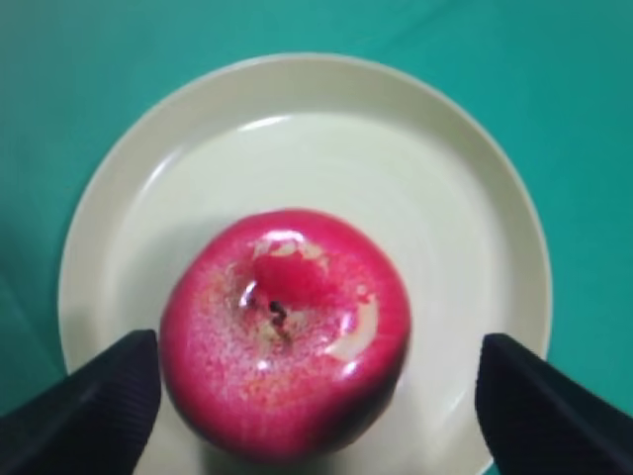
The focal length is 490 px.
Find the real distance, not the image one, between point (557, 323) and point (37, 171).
Just about 0.228 m.
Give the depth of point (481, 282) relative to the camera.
Close to 0.199 m.
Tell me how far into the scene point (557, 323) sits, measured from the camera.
I'd say 0.202 m.
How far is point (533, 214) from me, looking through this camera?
Looks like 0.192 m.
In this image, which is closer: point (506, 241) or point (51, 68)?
point (506, 241)
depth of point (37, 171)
Maybe 0.218 m.
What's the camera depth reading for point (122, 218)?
I'd estimate 0.202 m.
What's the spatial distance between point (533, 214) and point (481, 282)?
It comes to 0.033 m.
